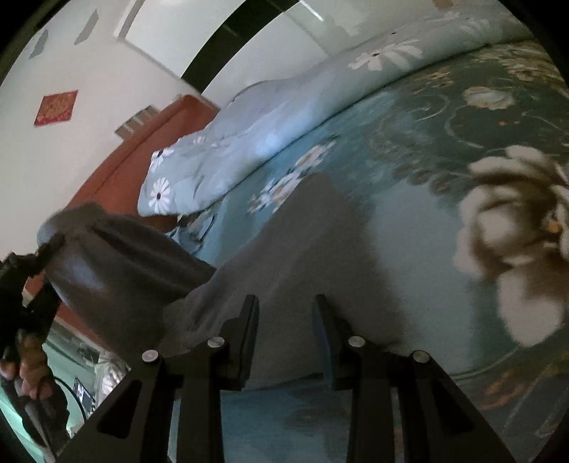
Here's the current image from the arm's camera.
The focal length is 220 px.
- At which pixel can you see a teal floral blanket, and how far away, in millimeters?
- (445,221), 130 millimeters
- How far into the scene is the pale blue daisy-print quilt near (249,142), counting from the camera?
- Approx. 626 millimeters
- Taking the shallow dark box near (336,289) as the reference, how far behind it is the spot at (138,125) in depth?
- Not in frame
